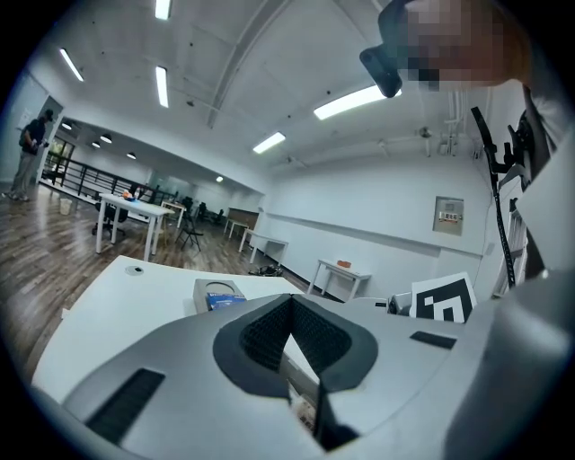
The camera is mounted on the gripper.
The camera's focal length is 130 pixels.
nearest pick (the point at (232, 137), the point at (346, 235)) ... point at (346, 235)
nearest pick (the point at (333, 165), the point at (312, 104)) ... point at (312, 104)
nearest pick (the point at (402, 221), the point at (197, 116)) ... point at (402, 221)
